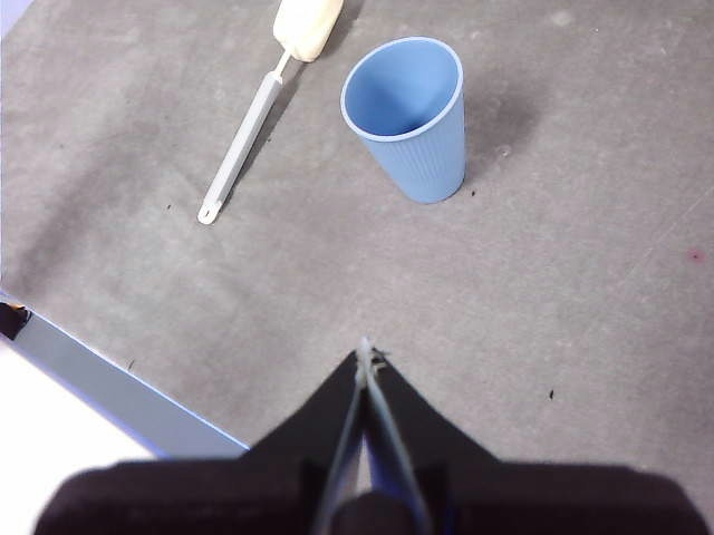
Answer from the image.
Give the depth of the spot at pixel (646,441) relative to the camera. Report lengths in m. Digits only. 0.307
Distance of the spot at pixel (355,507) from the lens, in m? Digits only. 0.073
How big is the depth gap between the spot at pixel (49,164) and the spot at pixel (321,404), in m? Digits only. 0.491
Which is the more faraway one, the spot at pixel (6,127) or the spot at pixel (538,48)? spot at pixel (6,127)
